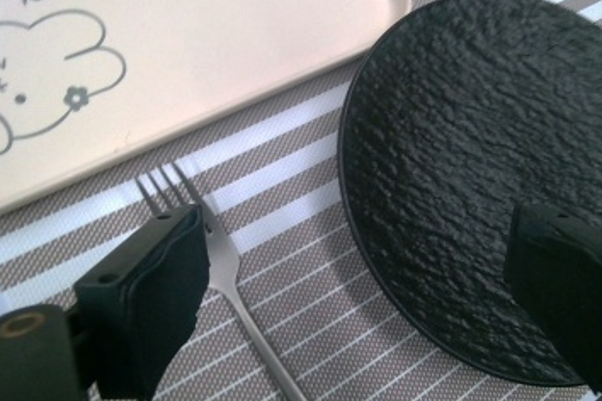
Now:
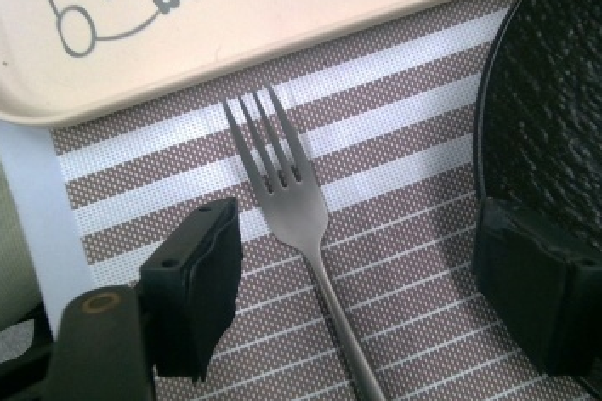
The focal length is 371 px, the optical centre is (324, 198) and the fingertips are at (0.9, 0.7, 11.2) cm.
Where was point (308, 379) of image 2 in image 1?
[241, 399]
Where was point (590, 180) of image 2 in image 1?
[434, 198]
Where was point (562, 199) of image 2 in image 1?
[414, 215]
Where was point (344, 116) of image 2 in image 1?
[241, 175]
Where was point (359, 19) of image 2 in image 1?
[243, 99]
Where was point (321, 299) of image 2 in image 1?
[242, 328]
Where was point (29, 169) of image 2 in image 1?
out of view
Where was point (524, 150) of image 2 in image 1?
[380, 183]
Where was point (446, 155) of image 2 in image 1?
[327, 194]
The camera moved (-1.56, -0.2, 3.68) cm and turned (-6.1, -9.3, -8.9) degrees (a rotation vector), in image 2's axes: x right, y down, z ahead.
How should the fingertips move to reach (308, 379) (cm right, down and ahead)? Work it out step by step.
Same point in image 1: (241, 399)
Lens distortion: small
Without the rotation = (241, 399) rotated by (6.1, 9.3, 8.9) degrees = (280, 337)
Shift in y = 337 - 379 = -42 px
Pixels from centre = 337 - 198 = 139 px
Depth = (focal length · move down - pixels from centre · move ahead) / shift = (371 · (-0.2) - 139 · 3.68) / (-42) = (-74.2 - 511.52) / (-42) = -585.72 / (-42) = 13.9 cm
Right of the camera = (x - centre x) · depth / focal length = (308 - 324) · 13.9 / 371 = -0.6 cm
Down from the camera = (y - centre y) · depth / focal length = (379 - 198) · 13.9 / 371 = 6.8 cm
Offset = (right, down, depth) - fingertips = (-0.6, 6.8, 13.9) - (0.9, 0.7, 11.2) = (-1.5, 6.1, 2.7) cm
Between the fingers? no
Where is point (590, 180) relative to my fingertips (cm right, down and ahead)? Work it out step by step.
Same point in image 1: (434, 198)
Lens distortion: small
Without the rotation = (434, 198) rotated by (6.1, 9.3, 8.9) degrees = (505, 180)
Shift in x = 505 - 590 = -85 px
Pixels from centre = 505 - 324 = 181 px
Depth = (focal length · move right - pixels from centre · move ahead) / shift = (371 · (-1.56) - 181 · 3.68) / (-85) = (-578.76 - 666.08) / (-85) = -1244.84 / (-85) = 14.6 cm
Right of the camera = (x - centre x) · depth / focal length = (590 - 324) · 14.6 / 371 = 10.5 cm
Down from the camera = (y - centre y) · depth / focal length = (180 - 198) · 14.6 / 371 = -0.7 cm
Offset = (right, down, depth) - fingertips = (10.5, -0.7, 14.6) - (0.9, 0.7, 11.2) = (9.6, -1.4, 3.4) cm
Between the fingers? no
